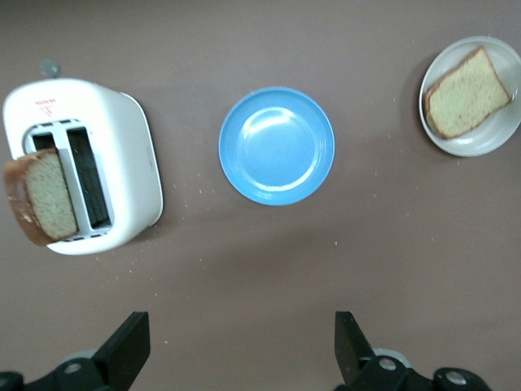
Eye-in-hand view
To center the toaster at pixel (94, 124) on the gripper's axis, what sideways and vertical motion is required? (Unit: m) To center the toaster at pixel (94, 124) on the tool axis, the gripper moves 0.197 meters to the left and 0.134 meters up.
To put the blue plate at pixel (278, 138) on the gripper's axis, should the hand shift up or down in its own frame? For pointing at the blue plate at pixel (278, 138), the required vertical shift in gripper coordinates is up.
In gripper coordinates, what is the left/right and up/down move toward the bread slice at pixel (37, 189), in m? It's 0.236 meters to the left and 0.057 meters up in the gripper's frame.
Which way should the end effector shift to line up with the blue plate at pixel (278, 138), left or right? It's right for the blue plate at pixel (278, 138).
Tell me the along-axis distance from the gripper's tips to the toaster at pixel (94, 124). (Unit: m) Something like 0.231 meters.
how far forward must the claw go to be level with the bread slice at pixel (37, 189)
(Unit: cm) Roughly 18.0 centimeters.
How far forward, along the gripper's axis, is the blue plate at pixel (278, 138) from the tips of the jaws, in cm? Something like 40.0 centimeters.
